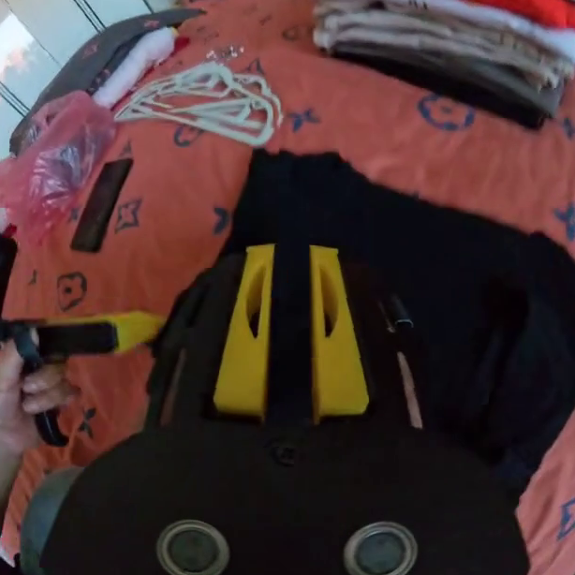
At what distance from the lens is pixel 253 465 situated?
0.047 m

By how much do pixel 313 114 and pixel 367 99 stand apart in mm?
78

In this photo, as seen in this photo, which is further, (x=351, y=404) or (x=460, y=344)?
(x=460, y=344)

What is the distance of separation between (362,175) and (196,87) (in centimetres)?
38.6

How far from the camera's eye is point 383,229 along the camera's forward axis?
0.227 meters

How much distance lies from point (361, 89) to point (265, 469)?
0.406 metres

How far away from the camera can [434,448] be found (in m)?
0.049

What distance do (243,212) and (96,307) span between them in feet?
0.830

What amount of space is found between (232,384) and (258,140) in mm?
321

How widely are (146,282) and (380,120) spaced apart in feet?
1.168

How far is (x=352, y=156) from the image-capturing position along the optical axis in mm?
267

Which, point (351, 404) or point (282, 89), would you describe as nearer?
point (351, 404)

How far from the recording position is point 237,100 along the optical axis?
0.334m

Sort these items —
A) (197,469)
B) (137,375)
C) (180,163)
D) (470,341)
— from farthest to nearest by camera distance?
(180,163)
(137,375)
(470,341)
(197,469)

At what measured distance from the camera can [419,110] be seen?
0.259m

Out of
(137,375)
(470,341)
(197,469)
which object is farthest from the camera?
(137,375)

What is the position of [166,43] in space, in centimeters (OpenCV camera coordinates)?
(-35.8, -69.2, 49.6)

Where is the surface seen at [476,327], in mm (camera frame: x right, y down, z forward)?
(153, 38, 184)

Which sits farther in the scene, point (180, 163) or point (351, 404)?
point (180, 163)

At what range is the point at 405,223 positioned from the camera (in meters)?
0.222

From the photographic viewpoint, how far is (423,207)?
22.1 centimetres

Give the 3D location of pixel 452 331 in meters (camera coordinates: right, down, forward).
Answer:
(0.133, 0.040, 0.190)

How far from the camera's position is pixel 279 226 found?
9.90 inches
